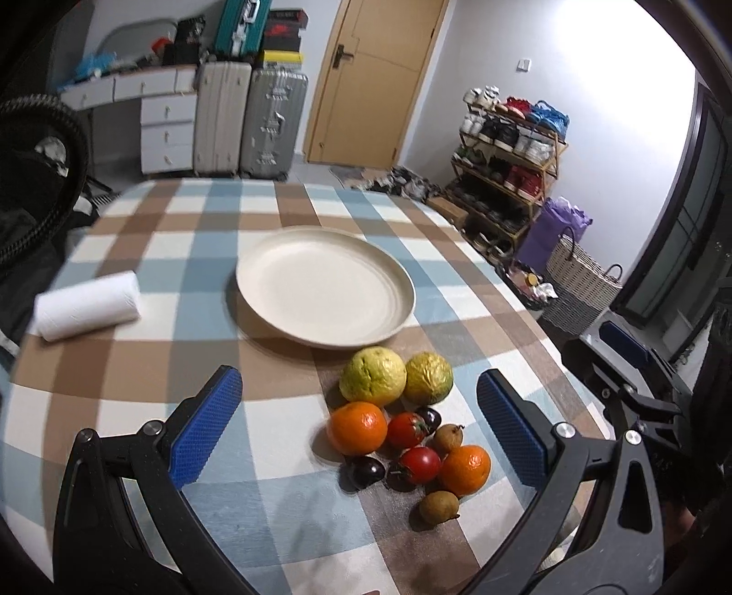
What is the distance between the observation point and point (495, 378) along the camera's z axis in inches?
3.83

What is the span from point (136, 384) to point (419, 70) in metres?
3.159

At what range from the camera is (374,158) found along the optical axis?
2.761 m

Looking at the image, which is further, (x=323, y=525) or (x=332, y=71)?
(x=332, y=71)

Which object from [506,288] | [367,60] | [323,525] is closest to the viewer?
[323,525]

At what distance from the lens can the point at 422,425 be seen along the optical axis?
0.204 meters

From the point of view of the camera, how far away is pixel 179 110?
3.968 feet

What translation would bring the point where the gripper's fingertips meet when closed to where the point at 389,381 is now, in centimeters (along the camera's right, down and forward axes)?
(2.6, 4.0, 9.0)

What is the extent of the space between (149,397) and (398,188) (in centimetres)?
223.3

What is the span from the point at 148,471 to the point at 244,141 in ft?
6.309

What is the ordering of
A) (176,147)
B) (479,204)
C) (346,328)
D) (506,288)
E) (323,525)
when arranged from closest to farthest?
(323,525) < (346,328) < (506,288) < (176,147) < (479,204)

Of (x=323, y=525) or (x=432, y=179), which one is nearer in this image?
(x=323, y=525)

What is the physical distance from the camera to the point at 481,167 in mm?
1717

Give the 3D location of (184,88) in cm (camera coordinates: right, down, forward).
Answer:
(-105.7, -122.5, 114.2)

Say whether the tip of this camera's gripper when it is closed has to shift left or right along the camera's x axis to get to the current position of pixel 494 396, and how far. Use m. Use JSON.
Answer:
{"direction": "right", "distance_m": 0.053}

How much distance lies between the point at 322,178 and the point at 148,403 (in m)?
2.287

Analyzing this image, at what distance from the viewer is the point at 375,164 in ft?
9.221

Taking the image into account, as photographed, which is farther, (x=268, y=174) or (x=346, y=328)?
(x=268, y=174)

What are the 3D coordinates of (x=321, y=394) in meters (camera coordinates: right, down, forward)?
(-0.034, 0.097, 0.246)

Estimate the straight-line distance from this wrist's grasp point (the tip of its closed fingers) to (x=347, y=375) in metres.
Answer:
0.105

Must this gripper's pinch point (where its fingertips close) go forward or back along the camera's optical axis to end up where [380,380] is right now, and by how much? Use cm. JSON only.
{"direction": "forward", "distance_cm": 8.8}

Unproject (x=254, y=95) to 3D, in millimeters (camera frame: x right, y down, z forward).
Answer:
(-633, -1186, 1346)

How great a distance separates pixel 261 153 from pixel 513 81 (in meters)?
2.028

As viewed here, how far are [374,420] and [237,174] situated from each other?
1.905m

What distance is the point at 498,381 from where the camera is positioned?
0.095m

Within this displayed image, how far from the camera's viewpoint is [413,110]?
8.229 ft

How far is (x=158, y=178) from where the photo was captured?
1505 mm
